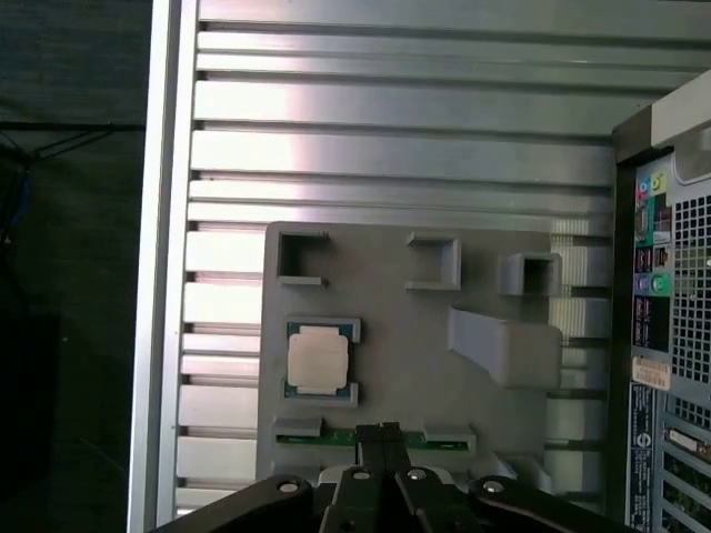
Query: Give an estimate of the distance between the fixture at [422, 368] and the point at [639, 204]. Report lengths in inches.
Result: 7.8 in
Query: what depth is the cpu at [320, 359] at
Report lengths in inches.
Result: 12.6 in
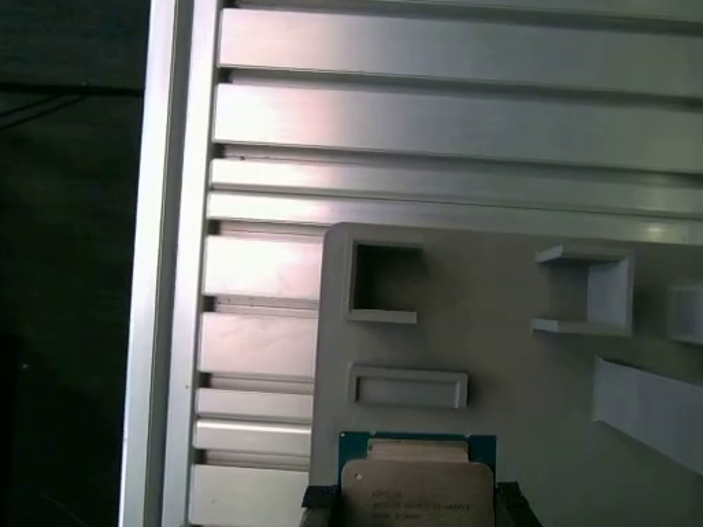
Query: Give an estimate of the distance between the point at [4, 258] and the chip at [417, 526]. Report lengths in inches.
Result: 50.5 in
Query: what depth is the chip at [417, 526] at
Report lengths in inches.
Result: 5.7 in
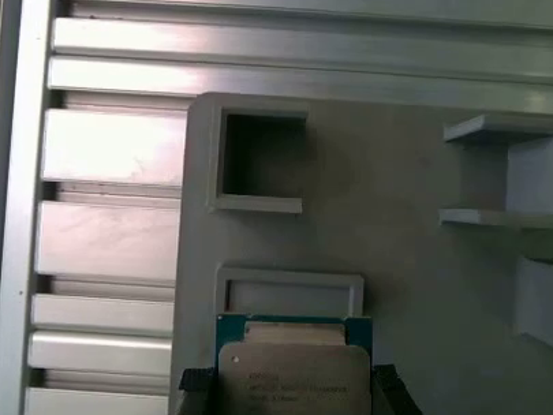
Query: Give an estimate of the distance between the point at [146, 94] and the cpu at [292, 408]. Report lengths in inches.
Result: 5.6 in
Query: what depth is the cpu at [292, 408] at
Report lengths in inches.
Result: 6.0 in
